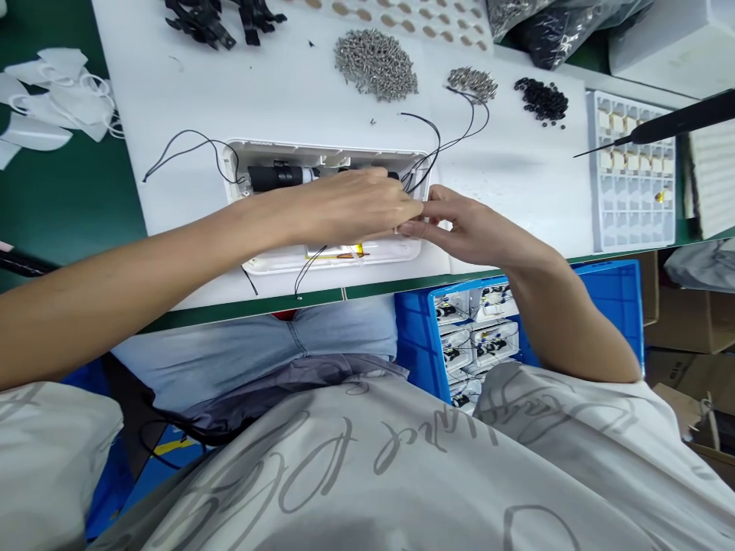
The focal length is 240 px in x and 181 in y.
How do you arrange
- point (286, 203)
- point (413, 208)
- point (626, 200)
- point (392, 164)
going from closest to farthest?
point (286, 203) < point (413, 208) < point (392, 164) < point (626, 200)

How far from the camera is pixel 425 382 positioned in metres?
0.613

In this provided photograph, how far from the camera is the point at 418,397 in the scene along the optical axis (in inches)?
10.65

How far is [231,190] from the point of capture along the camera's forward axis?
0.556 feet

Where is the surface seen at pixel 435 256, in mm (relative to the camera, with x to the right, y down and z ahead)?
(80, -32, 303)

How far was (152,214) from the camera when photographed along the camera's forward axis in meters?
0.175

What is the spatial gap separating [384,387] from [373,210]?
10.68 inches

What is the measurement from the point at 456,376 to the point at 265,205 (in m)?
0.799

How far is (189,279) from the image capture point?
0.144m

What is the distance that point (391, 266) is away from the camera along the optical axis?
0.275m

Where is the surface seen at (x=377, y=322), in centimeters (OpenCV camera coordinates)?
(1.8, 13.0, 51.7)

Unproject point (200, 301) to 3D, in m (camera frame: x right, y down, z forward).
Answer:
(-0.151, 0.031, 0.200)

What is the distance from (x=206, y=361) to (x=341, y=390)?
22.7 centimetres

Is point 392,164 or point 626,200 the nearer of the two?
point 392,164

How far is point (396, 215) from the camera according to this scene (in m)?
0.180

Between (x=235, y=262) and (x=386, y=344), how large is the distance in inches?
16.80

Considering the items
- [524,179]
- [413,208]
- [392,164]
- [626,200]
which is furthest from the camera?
[626,200]

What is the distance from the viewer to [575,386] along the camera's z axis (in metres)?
0.269

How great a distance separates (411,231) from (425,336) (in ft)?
1.336

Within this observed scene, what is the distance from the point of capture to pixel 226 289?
20.5cm

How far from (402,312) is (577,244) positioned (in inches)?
14.81

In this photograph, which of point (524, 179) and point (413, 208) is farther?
point (524, 179)
